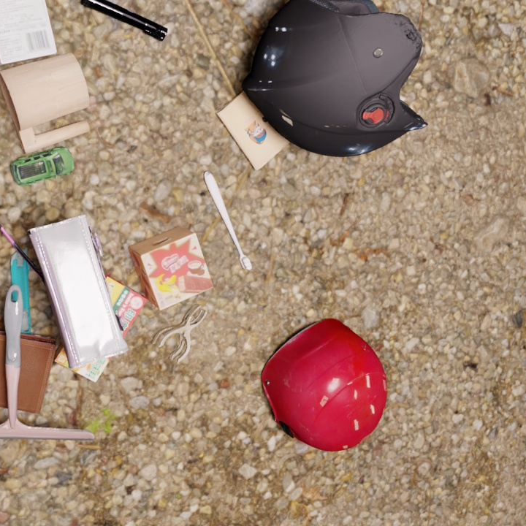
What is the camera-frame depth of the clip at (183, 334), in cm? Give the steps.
Edge pixels: (207, 312), (169, 356)
Actual size across the view ≈ 9.4 cm
Size in pixels = √((207 - 169)² + (356 - 312)²) = 58 px
Focal length ≈ 670 px
Depth = focal length × actual size / size in pixels = 670 × 9.4 / 58 = 108.6 cm
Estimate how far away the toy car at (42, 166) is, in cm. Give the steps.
Edge pixels: (11, 174), (73, 158)
Actual size across the view ≈ 9.2 cm
Size in pixels = √((73 - 11)² + (174 - 158)²) = 64 px
Depth = focal length × actual size / size in pixels = 670 × 9.2 / 64 = 96.3 cm
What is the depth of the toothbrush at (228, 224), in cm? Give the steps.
Edge pixels: (205, 171), (248, 270)
Actual size across the view ≈ 17.5 cm
Size in pixels = √((248 - 205)² + (270 - 171)²) = 108 px
Depth = focal length × actual size / size in pixels = 670 × 17.5 / 108 = 108.6 cm
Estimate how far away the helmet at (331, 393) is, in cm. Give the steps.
Edge pixels: (286, 341), (368, 436)
Actual size across the view ≈ 21.5 cm
Size in pixels = √((368 - 286)² + (436 - 341)²) = 125 px
Depth = focal length × actual size / size in pixels = 670 × 21.5 / 125 = 115.2 cm
